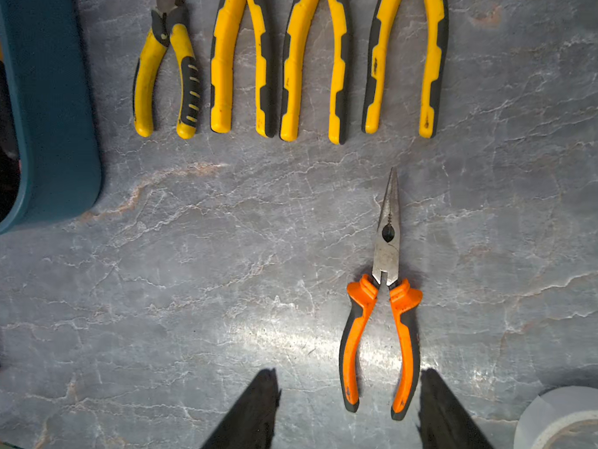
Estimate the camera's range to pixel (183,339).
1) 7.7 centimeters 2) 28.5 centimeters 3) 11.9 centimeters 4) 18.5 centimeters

2)

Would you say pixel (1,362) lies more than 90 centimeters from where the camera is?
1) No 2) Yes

1)

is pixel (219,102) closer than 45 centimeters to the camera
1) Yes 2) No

1)

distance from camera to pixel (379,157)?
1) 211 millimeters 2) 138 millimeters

1)

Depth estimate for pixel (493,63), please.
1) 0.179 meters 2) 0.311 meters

1)

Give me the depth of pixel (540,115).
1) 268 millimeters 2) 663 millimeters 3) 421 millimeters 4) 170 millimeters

4)

